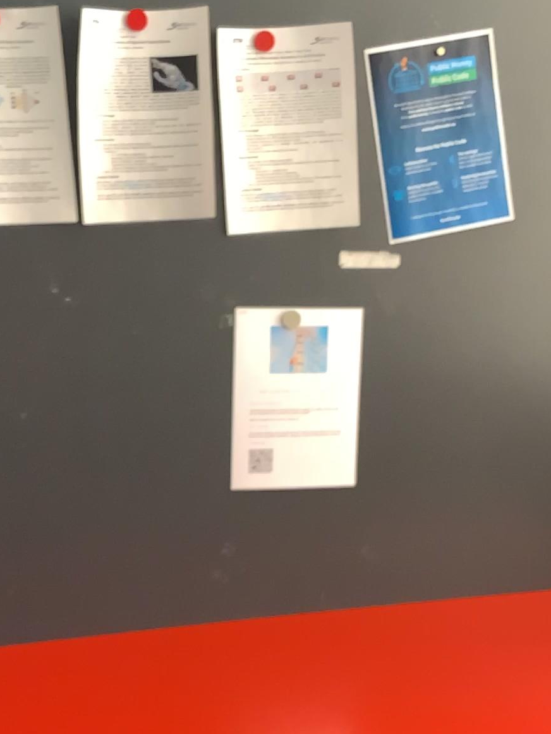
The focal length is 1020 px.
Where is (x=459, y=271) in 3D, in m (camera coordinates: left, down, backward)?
(-0.30, -0.16, -1.68)

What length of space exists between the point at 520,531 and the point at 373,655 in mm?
387

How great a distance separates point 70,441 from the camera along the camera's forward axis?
62.1 inches

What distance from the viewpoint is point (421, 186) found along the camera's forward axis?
165 centimetres

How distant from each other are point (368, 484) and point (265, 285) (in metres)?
0.38

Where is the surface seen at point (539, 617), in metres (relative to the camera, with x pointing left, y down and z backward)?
(-0.44, 0.41, -1.68)

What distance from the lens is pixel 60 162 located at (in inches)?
59.3

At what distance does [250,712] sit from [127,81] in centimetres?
92

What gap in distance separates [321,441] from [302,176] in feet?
1.39

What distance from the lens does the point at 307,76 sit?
1554 millimetres

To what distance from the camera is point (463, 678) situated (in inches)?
58.7

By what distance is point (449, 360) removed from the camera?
67.2 inches

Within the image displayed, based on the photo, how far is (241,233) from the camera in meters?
1.58

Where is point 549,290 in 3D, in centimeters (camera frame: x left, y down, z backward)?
(-46, -13, -172)

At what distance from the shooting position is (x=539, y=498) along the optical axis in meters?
1.78

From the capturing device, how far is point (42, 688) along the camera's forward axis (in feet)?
4.80

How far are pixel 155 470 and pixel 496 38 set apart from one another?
0.87m
